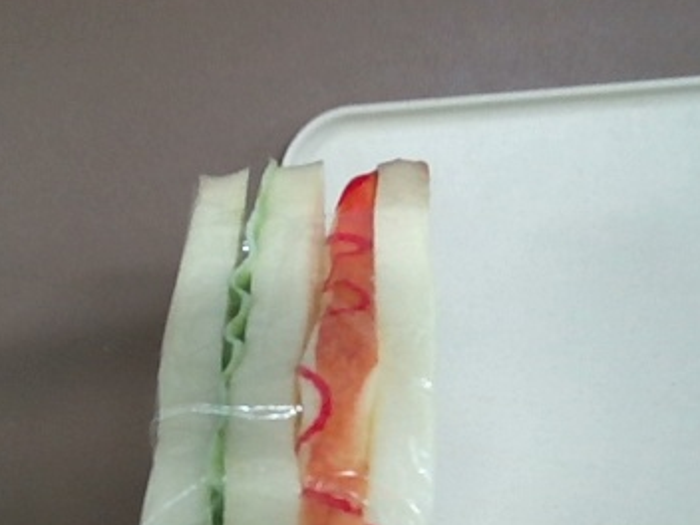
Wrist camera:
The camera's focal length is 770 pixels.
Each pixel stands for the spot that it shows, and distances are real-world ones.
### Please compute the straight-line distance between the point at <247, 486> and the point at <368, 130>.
Just about 10 inches.

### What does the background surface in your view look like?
It is a plain, dull grey-brown surface.

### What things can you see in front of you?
A plastic-wrapped sandwich and a white tray.

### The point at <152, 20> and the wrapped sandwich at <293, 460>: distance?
11 inches

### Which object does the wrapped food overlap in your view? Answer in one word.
Tray

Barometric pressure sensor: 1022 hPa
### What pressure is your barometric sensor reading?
My barometric pressure sensor reads 1022 hPa.

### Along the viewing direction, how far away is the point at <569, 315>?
The depth is 14 inches.

